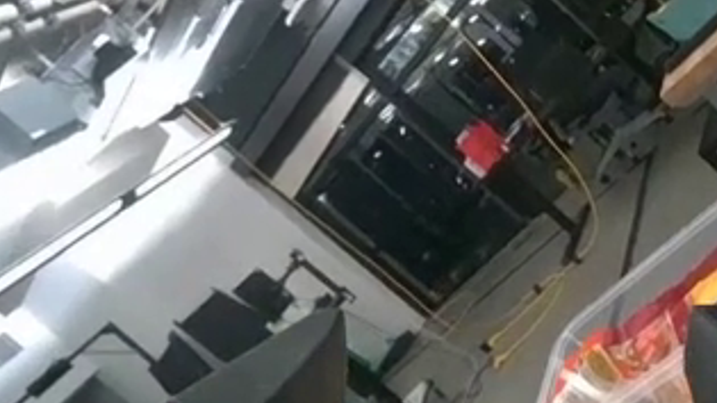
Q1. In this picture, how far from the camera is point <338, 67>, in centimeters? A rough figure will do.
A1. 503cm

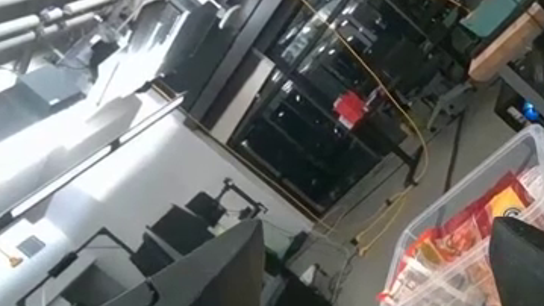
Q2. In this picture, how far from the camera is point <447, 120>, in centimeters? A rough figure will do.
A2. 453cm

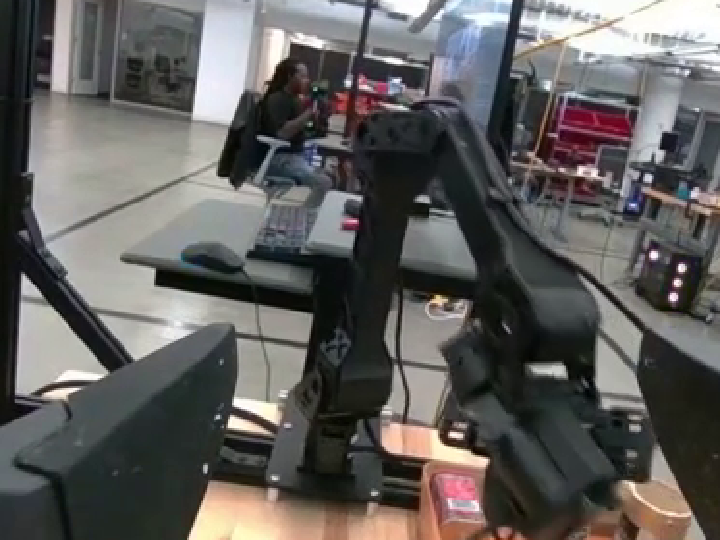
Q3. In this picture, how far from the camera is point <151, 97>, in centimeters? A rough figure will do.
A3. 535cm

